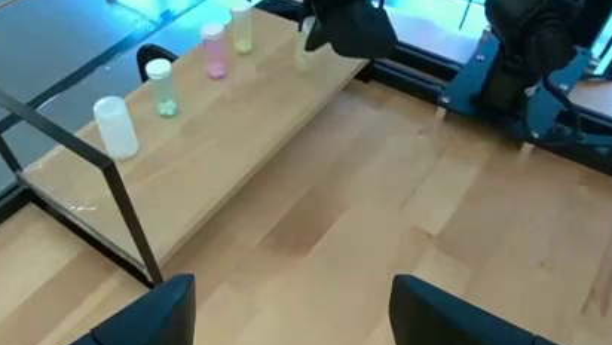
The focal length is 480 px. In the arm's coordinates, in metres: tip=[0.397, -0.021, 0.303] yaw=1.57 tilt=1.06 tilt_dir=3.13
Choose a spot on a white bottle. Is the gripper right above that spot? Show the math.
White bottle: pixel (115, 125)
Going straight down, the gripper lands: below the picture
Offset right in the picture ≈ -0.139 m
Offset up in the picture ≈ 0.324 m
Picture right, in the arm's axes = (cos(yaw), sin(yaw)) = (cos(1.57), sin(1.57)) = (0.001, 1.000)
Picture up, in the arm's axes = (-sin(yaw), cos(yaw)) = (-1.000, 0.001)
Move = offset right × picture right + offset up × picture up = -0.139 × (0.001, 1.000) + 0.324 × (-1.000, 0.001) = (-0.324, -0.139) m
Target = tip + move = (0.397, -0.021) + (-0.324, -0.139) = (0.073, -0.160) m
Distance to move = √((-0.324)² + (-0.139)²) = 0.353 m
Lined up (within 0.02 m)? 0.353 ≥ 0.02, so no
